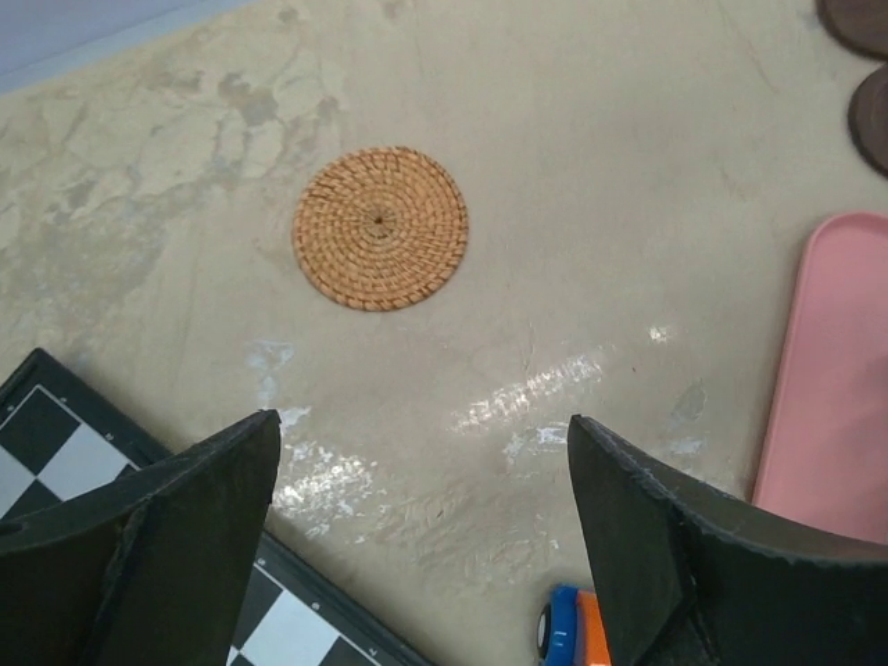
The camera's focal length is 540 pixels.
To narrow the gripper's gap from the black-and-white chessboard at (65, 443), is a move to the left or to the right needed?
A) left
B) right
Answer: A
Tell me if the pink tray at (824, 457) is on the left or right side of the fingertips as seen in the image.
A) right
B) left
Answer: A
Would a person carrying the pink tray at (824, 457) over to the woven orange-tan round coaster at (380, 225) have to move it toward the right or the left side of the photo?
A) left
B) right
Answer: A
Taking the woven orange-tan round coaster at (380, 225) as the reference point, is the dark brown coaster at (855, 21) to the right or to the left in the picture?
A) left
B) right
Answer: B
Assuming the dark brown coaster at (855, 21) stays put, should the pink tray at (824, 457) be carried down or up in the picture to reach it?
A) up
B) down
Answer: A
